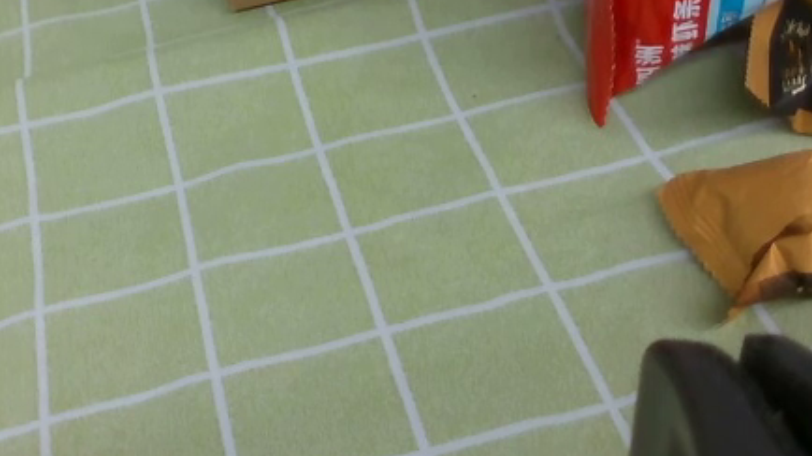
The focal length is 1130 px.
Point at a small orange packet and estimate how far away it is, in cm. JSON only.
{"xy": [781, 219], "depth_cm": 28.8}
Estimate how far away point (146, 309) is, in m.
0.334
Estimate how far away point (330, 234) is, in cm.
34.5
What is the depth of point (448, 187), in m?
0.353
